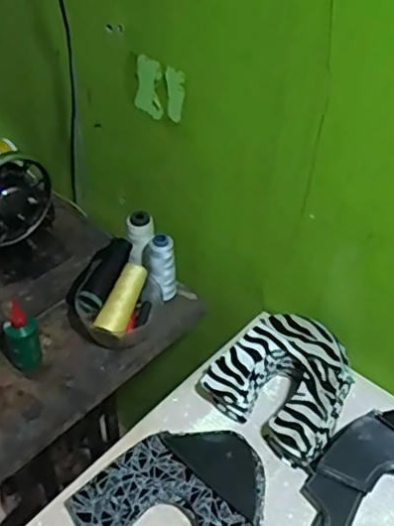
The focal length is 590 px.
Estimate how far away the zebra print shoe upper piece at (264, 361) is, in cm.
77.1
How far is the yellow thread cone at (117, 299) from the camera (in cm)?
84.4
